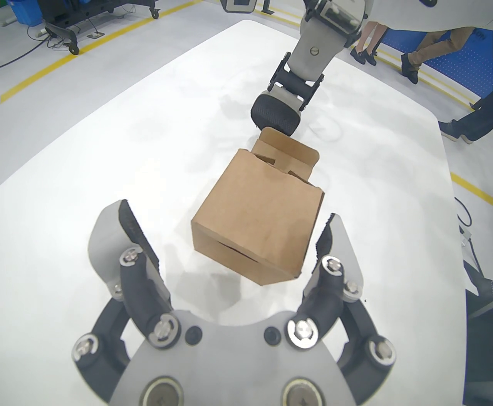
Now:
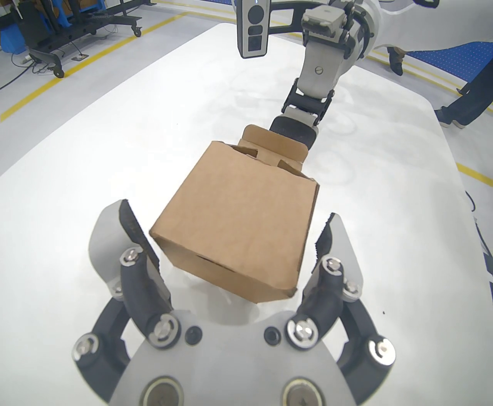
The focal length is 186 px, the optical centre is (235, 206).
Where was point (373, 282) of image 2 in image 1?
hidden
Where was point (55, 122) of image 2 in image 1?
[68, 99]
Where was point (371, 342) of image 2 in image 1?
on the gripper
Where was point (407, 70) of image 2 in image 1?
[423, 79]
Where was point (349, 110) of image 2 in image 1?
[357, 116]
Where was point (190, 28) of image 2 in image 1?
[208, 14]
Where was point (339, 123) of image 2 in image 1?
[346, 128]
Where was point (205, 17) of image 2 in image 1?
hidden
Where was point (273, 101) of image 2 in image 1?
hidden
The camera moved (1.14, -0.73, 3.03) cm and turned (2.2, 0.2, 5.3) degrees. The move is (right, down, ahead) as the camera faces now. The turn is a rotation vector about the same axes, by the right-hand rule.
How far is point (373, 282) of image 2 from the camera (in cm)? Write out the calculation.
Same point in image 1: hidden, so can't triangulate
Depth ~ 17.9 cm
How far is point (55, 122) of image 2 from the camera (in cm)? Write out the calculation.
Same point in image 1: (68, 99)
Lens distortion: too large to triangulate
Depth ~ 109.6 cm
